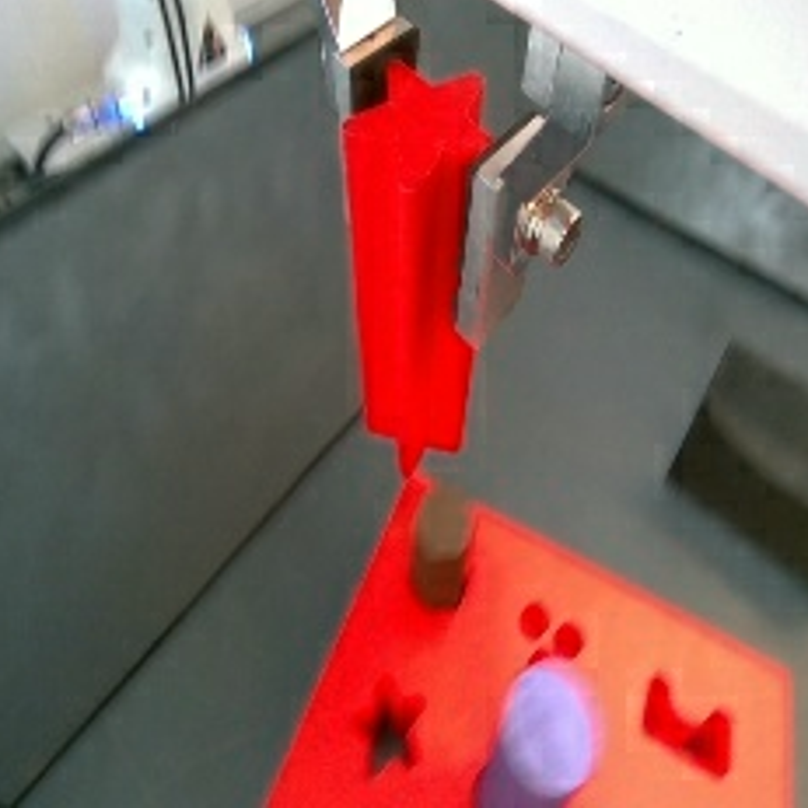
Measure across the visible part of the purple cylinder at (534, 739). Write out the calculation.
Actual size ≈ 3.2 cm
Edge pixels: (501, 729), (593, 759)
Size in the image = √((593 − 501)² + (759 − 729)²) = 97 px
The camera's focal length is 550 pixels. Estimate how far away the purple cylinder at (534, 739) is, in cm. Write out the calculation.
Depth = focal length × actual size ÷ size in the image = 550 × 3.2 ÷ 97 = 18.1 cm
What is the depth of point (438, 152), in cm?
12.1
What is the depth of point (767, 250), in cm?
52.1
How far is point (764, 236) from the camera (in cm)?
52.3
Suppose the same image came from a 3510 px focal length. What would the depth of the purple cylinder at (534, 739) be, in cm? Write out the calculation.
Depth = focal length × actual size ÷ size in the image = 3510 × 3.2 ÷ 97 = 115.8 cm
